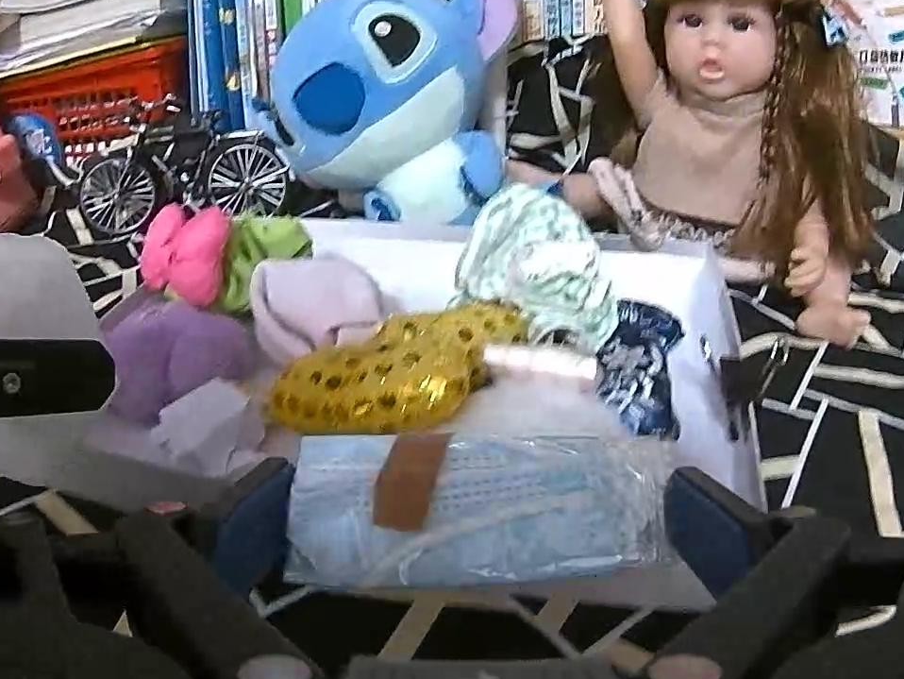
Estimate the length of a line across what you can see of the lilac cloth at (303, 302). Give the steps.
Actual size ≈ 5.7 cm
Endpoints: (253, 321), (371, 278)
Apparent size = √((371 - 253)² + (321 - 278)²) = 126 px
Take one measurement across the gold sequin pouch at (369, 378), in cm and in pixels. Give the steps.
Actual size ≈ 8.0 cm
Endpoints: (266, 397), (483, 359)
Apparent size = √((483 - 266)² + (397 - 359)²) = 220 px
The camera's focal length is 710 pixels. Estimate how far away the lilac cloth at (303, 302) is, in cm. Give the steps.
Distance = focal length × actual size / apparent size = 710 × 5.7 / 126 = 32.1 cm
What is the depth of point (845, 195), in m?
0.34
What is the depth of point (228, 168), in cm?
49.8
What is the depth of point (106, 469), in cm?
23.3
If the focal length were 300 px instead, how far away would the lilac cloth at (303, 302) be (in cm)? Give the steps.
Distance = focal length × actual size / apparent size = 300 × 5.7 / 126 = 13.6 cm
